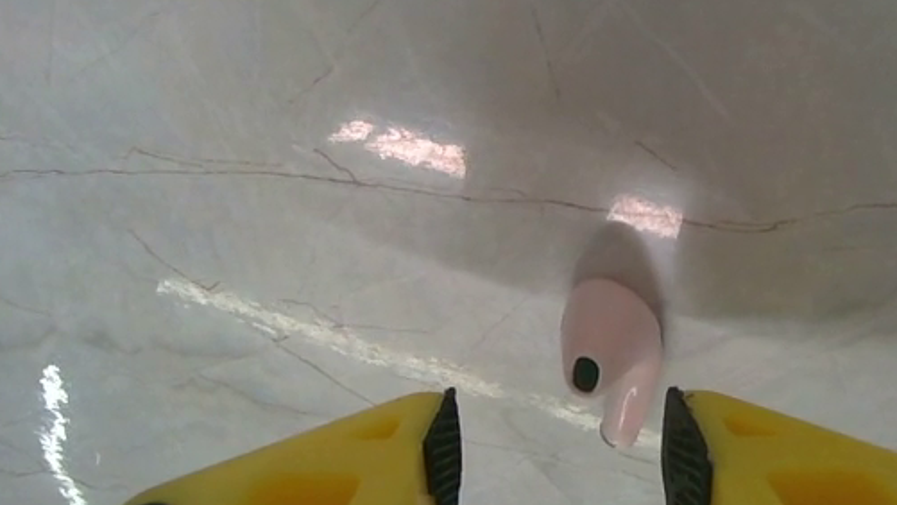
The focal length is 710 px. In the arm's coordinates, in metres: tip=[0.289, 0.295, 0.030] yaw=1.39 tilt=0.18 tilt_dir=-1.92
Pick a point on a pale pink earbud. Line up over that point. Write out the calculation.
Pale pink earbud: pixel (611, 330)
Where the gripper would land: (572, 369)
Offset right in the picture ≈ 0.005 m
Offset up in the picture ≈ 0.006 m
Picture right, in the arm's axes = (cos(yaw), sin(yaw)) = (cos(1.39), sin(1.39)) = (0.180, 0.984)
Picture up, in the arm's axes = (-sin(yaw), cos(yaw)) = (-0.984, 0.180)
Move = offset right × picture right + offset up × picture up = 0.005 × (0.180, 0.984) + 0.006 × (-0.984, 0.180) = (-0.005, 0.006) m
Target = tip + move = (0.289, 0.295) + (-0.005, 0.006) = (0.284, 0.301) m
Distance to move = √((-0.005)² + 0.006²) = 0.008 m
Already lined up (within 0.02 m)? 0.008 < 0.02, so yes
